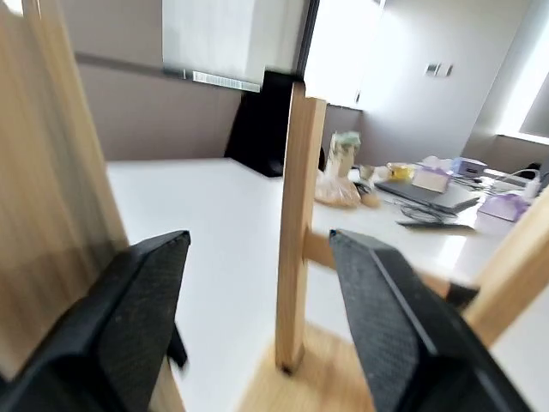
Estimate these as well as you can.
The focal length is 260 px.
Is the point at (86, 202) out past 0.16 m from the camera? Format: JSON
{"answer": false}

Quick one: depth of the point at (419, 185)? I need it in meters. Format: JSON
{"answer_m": 0.790}

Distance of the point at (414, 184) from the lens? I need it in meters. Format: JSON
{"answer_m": 0.780}

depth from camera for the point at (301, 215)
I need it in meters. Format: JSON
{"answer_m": 0.155}

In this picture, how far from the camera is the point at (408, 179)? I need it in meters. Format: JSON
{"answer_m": 0.824}

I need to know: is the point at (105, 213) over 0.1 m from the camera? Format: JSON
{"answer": false}

